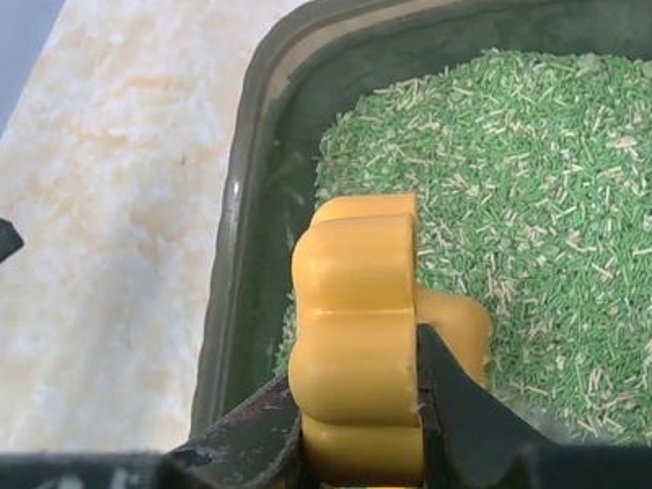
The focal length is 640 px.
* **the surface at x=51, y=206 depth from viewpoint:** 51 cm
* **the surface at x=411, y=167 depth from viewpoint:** 35 cm
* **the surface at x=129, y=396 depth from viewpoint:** 41 cm
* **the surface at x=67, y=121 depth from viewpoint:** 54 cm
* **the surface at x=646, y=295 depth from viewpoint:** 25 cm
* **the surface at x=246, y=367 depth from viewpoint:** 31 cm
